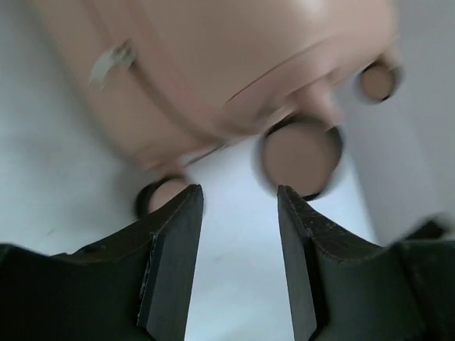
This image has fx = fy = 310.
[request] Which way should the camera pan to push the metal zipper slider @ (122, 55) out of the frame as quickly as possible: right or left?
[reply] right
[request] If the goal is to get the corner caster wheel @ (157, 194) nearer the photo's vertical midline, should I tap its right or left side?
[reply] left
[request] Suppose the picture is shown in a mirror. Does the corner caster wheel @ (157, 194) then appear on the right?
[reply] yes
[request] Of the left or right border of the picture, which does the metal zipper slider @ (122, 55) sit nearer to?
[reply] left
